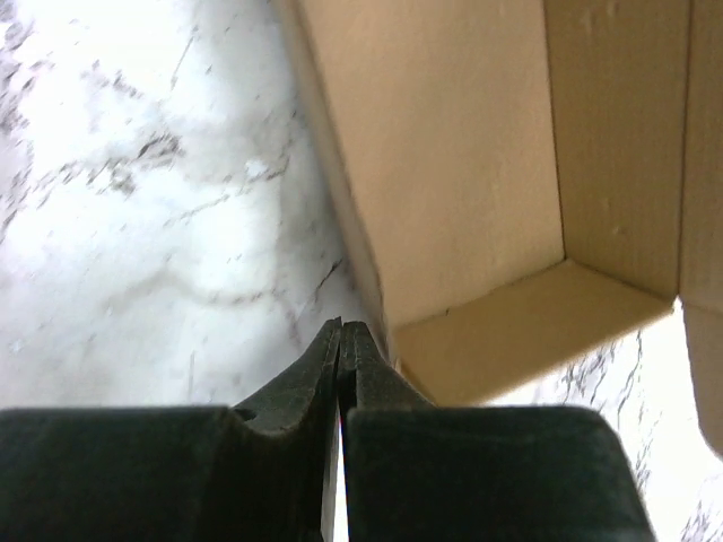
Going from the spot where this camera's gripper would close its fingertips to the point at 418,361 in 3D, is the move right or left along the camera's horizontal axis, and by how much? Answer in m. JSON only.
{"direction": "right", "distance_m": 0.026}

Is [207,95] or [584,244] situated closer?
[207,95]

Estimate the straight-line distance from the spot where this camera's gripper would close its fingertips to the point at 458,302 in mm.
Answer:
50

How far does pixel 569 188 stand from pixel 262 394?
140 mm

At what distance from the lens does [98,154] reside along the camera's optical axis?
0.437 feet

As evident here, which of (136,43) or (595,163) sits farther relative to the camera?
(595,163)

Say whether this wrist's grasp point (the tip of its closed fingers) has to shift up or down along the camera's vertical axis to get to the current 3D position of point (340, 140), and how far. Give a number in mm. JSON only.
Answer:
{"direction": "up", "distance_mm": 62}

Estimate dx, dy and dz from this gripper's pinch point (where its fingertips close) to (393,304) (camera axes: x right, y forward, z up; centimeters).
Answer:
(1.8, 1.8, 0.7)

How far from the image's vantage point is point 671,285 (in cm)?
14.6

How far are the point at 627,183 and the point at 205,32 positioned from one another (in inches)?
5.67

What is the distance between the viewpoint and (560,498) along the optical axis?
30mm

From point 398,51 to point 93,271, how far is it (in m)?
0.122

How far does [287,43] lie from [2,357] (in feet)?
0.437

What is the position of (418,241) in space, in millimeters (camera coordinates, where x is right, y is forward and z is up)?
(20, 164, 12)

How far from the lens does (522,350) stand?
0.477 feet

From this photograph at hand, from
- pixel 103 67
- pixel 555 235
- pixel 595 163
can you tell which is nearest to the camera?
pixel 103 67

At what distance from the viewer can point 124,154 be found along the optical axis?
0.135 meters

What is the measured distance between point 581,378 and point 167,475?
21.4 centimetres

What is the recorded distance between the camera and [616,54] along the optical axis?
0.135 m

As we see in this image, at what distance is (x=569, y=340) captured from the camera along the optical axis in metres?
0.145

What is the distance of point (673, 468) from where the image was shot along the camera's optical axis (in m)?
0.241

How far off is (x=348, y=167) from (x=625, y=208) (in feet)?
0.315

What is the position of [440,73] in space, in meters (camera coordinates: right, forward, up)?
(0.026, 0.152, 0.068)

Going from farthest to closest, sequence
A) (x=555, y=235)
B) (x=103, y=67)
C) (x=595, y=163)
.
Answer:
(x=555, y=235)
(x=595, y=163)
(x=103, y=67)

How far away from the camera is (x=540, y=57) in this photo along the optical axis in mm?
159

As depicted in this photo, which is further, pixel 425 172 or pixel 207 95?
pixel 425 172

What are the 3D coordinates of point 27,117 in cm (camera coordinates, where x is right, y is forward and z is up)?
(-9.7, 12.6, 4.5)
